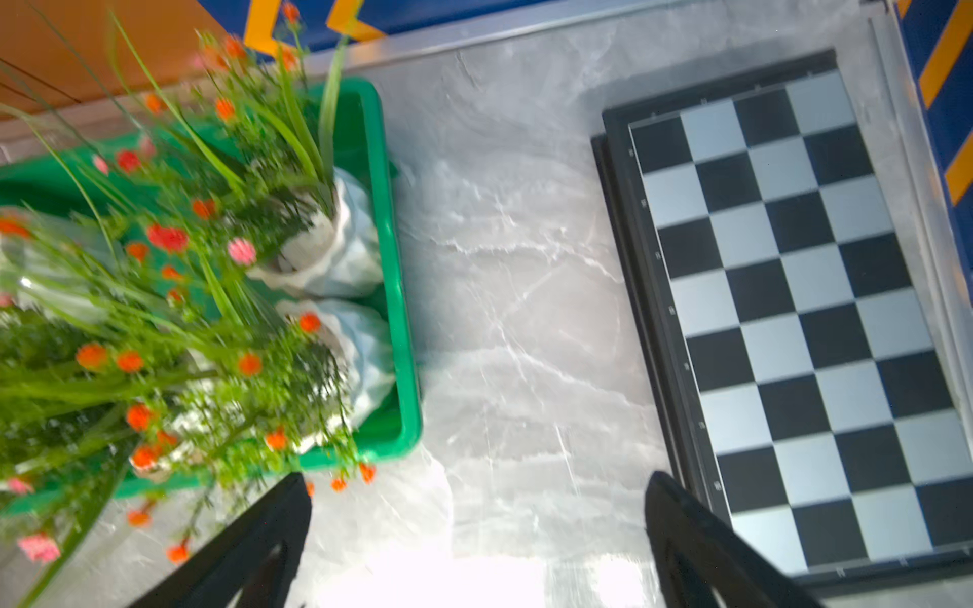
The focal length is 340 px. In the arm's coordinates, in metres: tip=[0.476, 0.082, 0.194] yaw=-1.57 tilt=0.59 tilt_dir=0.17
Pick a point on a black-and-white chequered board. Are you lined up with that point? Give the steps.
Black-and-white chequered board: pixel (789, 315)
Going straight down, the gripper lands at: (503, 395)
Gap right in the image ≈ 0.186 m
Gap up in the image ≈ 0.058 m
Image right, in the arm's axes = (cos(yaw), sin(yaw)) = (cos(-1.57), sin(-1.57)) = (0.001, -1.000)
Image up, in the arm's axes = (-sin(yaw), cos(yaw)) = (1.000, 0.001)
Move = gap right · image right + gap up · image up = 0.186 · (0.001, -1.000) + 0.058 · (1.000, 0.001) = (0.058, -0.186) m
New position = tip + move = (0.476, 0.082) + (0.058, -0.186) = (0.534, -0.104) m
Distance to move = √(0.058² + (-0.186)²) = 0.195 m
Lined up (within 0.02 m)? 0.195 ≥ 0.02, so no
